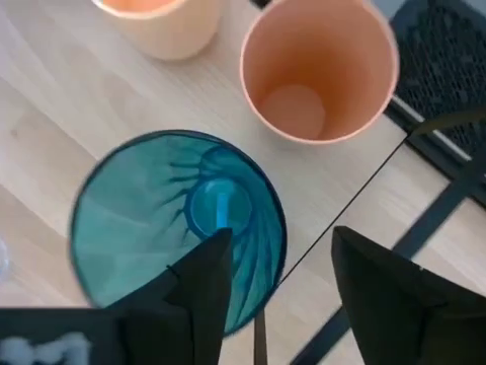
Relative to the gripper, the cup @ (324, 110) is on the right.
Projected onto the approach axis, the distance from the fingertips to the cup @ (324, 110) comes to 7 in.
